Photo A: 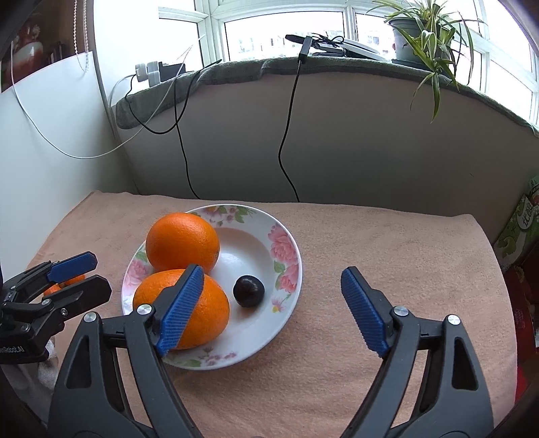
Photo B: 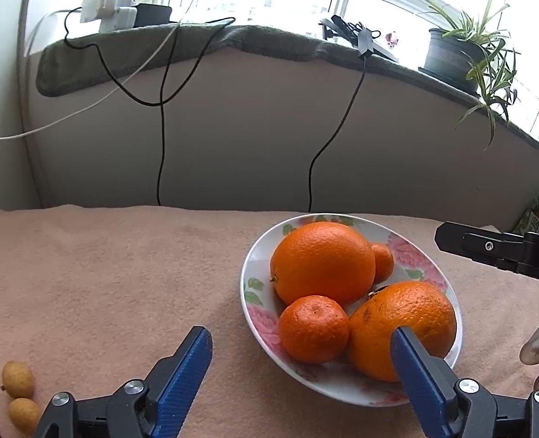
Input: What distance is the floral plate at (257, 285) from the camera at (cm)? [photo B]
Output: 19.2cm
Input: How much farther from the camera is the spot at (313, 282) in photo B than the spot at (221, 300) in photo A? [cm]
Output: 4.3cm
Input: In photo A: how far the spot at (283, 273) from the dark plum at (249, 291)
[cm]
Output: 3.4cm
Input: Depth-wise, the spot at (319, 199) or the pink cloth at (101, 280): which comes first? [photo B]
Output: The pink cloth at (101, 280)
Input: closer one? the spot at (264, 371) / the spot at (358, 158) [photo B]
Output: The spot at (264, 371)
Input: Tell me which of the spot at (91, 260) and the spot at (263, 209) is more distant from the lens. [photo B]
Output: The spot at (263, 209)
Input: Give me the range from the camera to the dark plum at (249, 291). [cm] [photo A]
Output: 15.8cm
